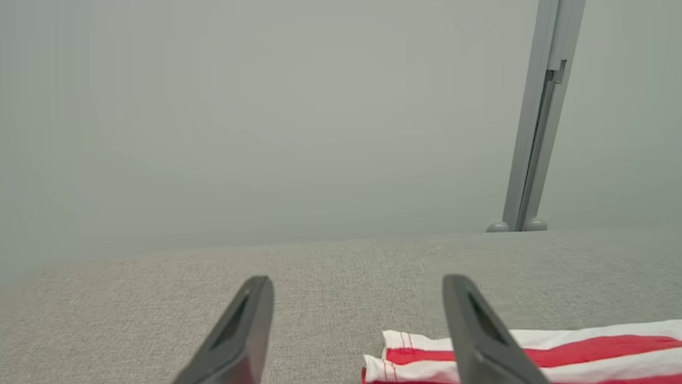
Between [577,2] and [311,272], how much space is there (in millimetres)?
541

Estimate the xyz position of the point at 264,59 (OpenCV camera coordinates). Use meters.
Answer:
(-0.107, -0.181, 0.613)

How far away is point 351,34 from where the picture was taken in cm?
60.5

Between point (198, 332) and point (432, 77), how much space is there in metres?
0.482

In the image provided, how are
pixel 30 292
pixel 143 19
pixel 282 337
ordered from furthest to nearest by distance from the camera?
pixel 143 19 → pixel 30 292 → pixel 282 337

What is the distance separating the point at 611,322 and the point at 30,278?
1.590 feet

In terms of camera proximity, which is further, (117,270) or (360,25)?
(360,25)

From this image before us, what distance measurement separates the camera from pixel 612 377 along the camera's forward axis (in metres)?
0.210

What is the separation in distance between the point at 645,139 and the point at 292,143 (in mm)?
564

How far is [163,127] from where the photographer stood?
64.3 cm

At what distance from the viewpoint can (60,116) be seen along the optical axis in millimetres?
628

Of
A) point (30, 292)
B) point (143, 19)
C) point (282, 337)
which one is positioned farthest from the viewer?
point (143, 19)

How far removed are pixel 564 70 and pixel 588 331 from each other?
1.588 ft

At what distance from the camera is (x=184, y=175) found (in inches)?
26.44

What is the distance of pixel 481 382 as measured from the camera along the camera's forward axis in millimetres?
75

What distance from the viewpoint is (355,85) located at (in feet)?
2.071

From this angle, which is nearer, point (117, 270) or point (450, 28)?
point (117, 270)

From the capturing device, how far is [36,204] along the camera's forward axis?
675 mm

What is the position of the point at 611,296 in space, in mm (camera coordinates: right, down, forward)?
(204, 79, 307)

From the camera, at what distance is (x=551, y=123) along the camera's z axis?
663 millimetres

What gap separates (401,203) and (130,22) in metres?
0.458

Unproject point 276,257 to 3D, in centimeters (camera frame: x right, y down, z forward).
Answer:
(-6.0, 6.0, 39.2)

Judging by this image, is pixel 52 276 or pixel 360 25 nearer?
pixel 52 276
